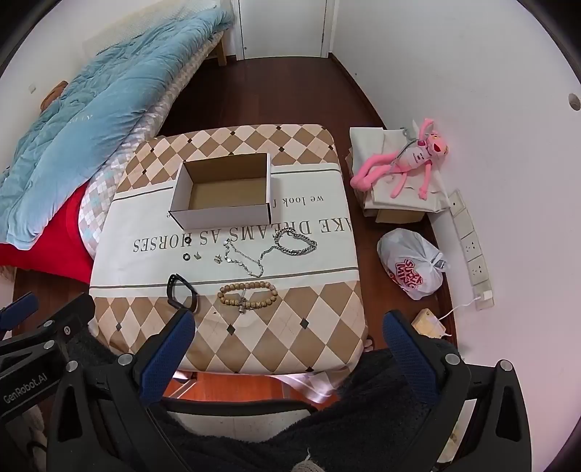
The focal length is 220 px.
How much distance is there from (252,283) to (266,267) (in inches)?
1.49

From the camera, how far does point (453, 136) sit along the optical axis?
58.8cm

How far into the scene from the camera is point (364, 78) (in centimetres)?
118.6

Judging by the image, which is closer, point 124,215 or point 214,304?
point 214,304

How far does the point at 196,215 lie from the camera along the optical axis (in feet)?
1.210

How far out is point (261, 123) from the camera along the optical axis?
119.7 cm

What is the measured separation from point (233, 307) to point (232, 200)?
0.210 metres

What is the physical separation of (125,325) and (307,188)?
18.33 inches

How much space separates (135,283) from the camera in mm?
365

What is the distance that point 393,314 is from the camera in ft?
0.313

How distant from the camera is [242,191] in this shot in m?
0.445

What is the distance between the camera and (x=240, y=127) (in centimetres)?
53.1

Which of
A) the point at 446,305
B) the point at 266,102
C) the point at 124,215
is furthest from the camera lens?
the point at 266,102

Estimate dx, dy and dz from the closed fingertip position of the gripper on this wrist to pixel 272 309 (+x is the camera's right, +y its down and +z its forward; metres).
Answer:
(-0.027, 0.067, 0.230)

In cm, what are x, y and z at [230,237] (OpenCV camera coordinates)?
(-10.9, -1.8, 40.8)

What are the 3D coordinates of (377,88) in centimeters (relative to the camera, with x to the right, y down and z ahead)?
(55.3, -99.3, 105.8)

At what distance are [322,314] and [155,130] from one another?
30.86 inches

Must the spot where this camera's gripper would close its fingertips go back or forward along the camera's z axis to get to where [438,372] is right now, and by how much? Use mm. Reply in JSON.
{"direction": "back", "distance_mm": 72}

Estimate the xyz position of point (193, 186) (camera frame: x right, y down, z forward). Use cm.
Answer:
(-21.2, -13.4, 45.1)

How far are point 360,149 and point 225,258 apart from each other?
74.1 cm

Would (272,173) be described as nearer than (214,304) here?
No

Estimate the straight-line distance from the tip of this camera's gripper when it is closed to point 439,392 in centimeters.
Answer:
9.4

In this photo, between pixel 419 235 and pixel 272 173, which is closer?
pixel 272 173

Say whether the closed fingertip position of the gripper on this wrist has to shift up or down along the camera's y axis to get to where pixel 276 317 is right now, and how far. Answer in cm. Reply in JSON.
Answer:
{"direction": "down", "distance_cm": 7.9}

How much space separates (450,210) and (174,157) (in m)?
0.953

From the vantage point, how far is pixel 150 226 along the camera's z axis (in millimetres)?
415

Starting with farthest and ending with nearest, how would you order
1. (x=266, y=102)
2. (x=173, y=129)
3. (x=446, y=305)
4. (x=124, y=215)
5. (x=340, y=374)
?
1. (x=266, y=102)
2. (x=173, y=129)
3. (x=446, y=305)
4. (x=124, y=215)
5. (x=340, y=374)
